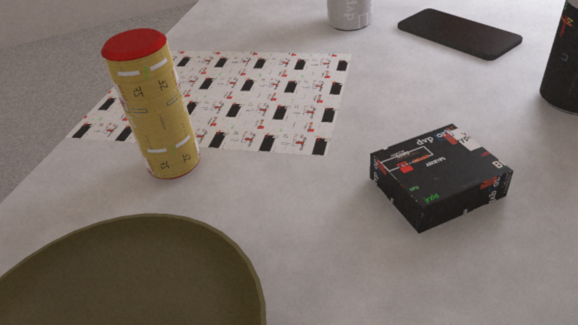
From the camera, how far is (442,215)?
1.160 ft

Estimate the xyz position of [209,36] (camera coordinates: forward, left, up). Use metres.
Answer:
(0.678, 0.121, 0.191)

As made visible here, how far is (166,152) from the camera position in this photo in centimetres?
41.1

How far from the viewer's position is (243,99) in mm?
532

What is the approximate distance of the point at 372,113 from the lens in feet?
1.593

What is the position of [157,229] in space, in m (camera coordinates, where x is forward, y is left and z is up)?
(0.334, 0.097, -0.049)

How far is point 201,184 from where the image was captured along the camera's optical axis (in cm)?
42.7

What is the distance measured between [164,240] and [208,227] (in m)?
0.043

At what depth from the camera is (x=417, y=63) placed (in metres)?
0.556

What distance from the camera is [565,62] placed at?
42.6 cm

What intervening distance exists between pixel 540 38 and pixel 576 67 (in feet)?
0.585

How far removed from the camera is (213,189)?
0.419 meters

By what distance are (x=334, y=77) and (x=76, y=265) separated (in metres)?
0.352

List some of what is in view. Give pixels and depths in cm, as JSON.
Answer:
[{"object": "phone", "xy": [461, 33], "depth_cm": 58.8}]

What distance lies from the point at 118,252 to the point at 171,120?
12.0 centimetres
